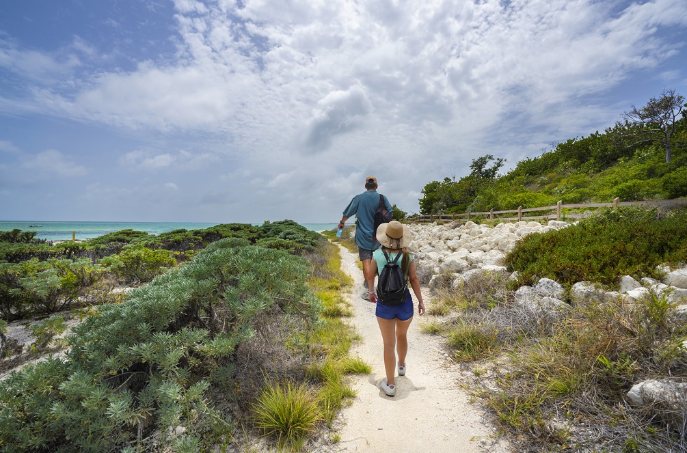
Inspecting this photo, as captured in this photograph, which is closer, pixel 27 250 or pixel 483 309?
pixel 483 309

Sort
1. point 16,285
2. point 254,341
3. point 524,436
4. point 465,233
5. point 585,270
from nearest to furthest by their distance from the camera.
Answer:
1. point 524,436
2. point 254,341
3. point 585,270
4. point 16,285
5. point 465,233

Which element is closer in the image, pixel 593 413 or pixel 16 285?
pixel 593 413

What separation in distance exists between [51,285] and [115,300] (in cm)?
94

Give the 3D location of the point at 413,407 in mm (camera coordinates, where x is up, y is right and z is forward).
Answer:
(-1734, 674, 2842)

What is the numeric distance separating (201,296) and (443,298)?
428cm

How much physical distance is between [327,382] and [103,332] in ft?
6.77

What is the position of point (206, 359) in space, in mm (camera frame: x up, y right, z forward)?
(-1283, -1323, 2857)

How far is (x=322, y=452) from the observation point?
7.64 ft

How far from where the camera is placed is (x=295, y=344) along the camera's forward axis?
353 cm

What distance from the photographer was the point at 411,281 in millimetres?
3029

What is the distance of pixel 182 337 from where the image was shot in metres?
2.39

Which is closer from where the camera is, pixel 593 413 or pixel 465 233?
pixel 593 413

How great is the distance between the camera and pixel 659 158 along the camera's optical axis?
24812 mm

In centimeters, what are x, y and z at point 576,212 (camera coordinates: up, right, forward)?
(67, 1087, 1384)

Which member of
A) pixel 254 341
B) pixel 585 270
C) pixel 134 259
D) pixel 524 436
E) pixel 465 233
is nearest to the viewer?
pixel 524 436

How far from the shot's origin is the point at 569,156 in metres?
36.5

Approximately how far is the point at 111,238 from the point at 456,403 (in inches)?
573

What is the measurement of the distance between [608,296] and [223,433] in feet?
14.2

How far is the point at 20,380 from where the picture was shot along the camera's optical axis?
210cm

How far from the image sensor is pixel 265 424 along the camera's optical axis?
96.1 inches

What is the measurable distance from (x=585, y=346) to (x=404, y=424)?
180 centimetres

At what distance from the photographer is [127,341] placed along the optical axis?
2266 mm
